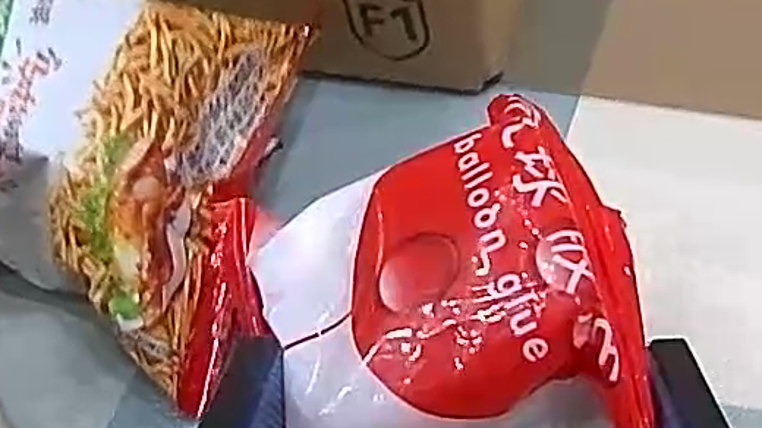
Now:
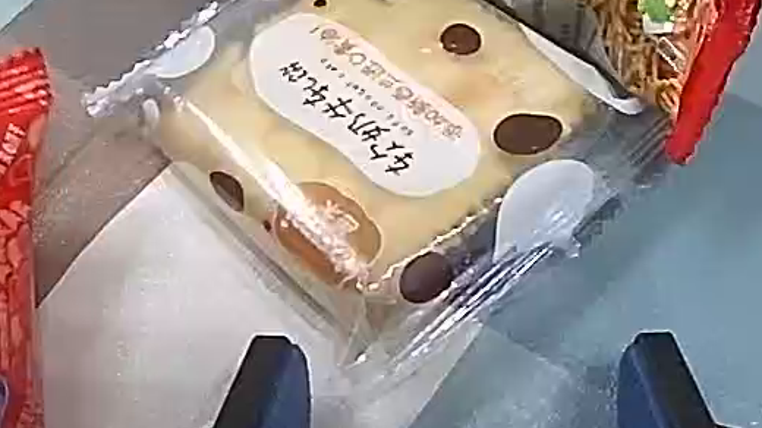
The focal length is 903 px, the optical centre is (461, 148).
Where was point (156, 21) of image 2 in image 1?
out of view
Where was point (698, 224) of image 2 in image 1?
out of view
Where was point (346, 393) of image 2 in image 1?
out of view
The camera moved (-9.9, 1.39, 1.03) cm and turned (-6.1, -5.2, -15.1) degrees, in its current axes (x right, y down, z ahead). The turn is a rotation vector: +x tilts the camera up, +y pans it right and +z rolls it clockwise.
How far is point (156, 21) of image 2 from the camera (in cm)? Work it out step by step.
Match in image 1: out of view, so can't triangulate
Depth by eye: about 22.7 cm
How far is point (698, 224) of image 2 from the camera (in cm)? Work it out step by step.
Match in image 1: out of view, so can't triangulate
Depth by eye: about 17.9 cm
